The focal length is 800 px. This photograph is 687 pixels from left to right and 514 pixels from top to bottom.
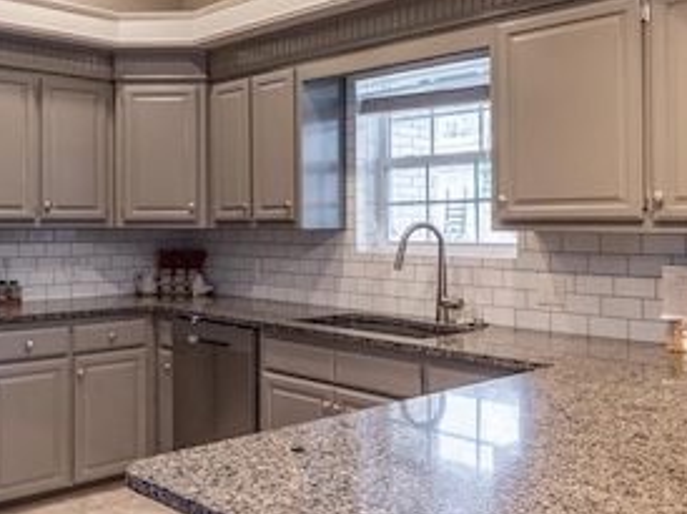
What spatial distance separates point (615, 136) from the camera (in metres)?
2.74

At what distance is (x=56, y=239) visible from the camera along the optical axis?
4.38 m

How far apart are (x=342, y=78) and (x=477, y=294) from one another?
1.28m

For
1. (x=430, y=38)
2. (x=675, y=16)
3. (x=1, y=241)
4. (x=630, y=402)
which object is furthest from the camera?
(x=1, y=241)

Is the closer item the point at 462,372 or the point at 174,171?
the point at 462,372

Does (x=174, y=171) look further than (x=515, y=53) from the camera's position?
Yes

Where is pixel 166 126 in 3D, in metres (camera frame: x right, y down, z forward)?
(-0.98, -0.71, 4.27)

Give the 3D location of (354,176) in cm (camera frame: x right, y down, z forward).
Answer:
(4, -41, 408)

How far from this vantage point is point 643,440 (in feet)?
5.31

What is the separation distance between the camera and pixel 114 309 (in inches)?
155

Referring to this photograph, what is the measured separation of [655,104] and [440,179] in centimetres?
128

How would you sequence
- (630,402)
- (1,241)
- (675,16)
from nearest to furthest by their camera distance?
(630,402), (675,16), (1,241)

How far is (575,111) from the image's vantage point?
2838 mm

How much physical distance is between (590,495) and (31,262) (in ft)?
12.1

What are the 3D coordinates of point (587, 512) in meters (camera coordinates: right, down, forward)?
(0.35, 0.37, 1.20)

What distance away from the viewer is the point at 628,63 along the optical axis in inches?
106

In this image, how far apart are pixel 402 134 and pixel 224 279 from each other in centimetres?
147

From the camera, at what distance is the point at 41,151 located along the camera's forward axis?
13.0 ft

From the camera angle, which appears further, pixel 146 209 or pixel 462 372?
pixel 146 209

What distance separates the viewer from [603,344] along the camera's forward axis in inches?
118

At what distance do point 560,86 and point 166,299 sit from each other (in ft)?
8.31

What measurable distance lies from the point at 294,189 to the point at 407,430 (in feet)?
7.76

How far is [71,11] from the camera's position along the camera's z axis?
3927 mm
